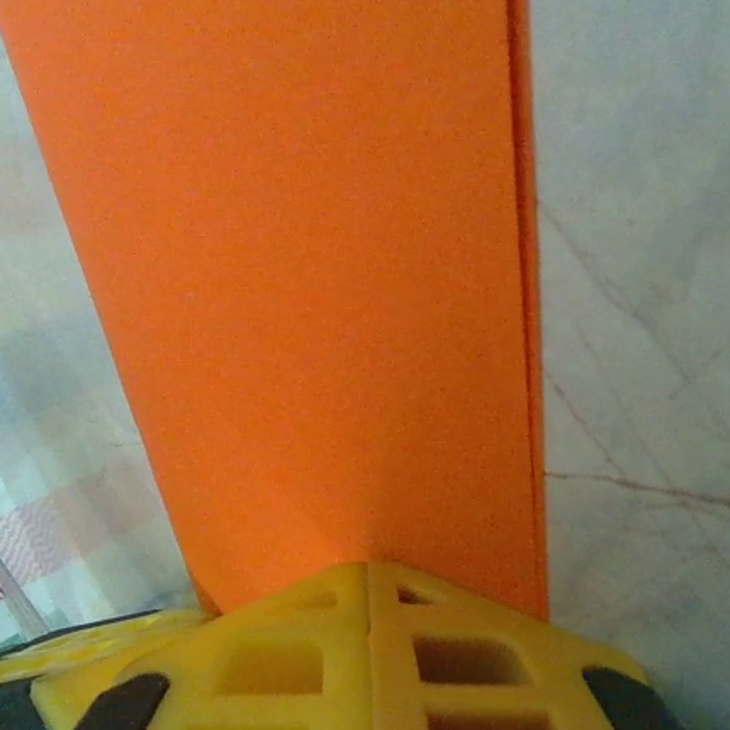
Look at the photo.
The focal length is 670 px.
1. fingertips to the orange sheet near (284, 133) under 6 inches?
yes
